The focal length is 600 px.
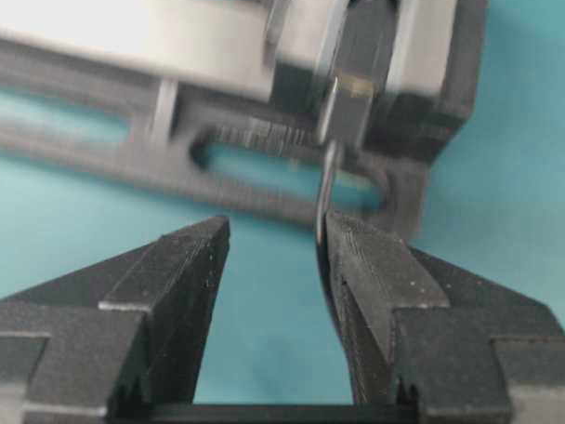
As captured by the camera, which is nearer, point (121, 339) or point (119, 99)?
point (121, 339)

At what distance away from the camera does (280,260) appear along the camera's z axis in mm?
214

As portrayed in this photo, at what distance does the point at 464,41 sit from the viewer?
18.6 centimetres

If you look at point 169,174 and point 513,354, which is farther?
point 169,174

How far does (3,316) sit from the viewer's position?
8.1 centimetres

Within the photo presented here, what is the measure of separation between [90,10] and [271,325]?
12.3 cm

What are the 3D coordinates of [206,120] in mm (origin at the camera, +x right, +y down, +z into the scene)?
(-27, -33, 216)

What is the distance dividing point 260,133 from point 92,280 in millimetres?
131

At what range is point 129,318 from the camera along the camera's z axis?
0.082 meters

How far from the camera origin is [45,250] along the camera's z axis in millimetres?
208

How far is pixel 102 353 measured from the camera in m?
0.075

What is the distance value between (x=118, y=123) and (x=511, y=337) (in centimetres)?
18.4

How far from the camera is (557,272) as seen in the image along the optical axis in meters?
0.229

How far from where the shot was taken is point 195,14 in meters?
0.211

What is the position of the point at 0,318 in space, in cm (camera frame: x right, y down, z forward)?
(-3.8, 1.4, 8.1)

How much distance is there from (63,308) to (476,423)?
0.056 m

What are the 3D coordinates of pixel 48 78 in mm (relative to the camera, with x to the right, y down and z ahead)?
(-82, -47, 212)

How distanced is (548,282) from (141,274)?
17.6cm

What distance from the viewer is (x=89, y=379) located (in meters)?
0.070

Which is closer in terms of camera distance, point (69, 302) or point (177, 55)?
point (69, 302)
